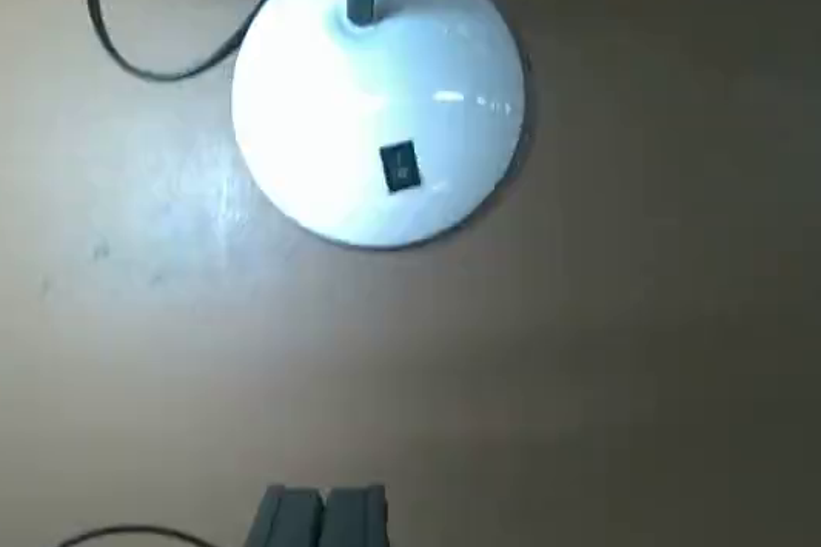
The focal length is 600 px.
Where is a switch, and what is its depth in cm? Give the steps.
Pixel: (401, 167)
Opposite edges: (395, 144), (405, 188)
Size in pixels = √((405 - 395)² + (188 - 144)²) = 45 px
Real size ≈ 2.1 cm
Depth = focal length · real size / size in pixels = 600 · 2.1 / 45 = 28.0 cm
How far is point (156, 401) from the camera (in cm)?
30.5
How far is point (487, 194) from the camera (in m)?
0.289
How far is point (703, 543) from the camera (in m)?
0.310
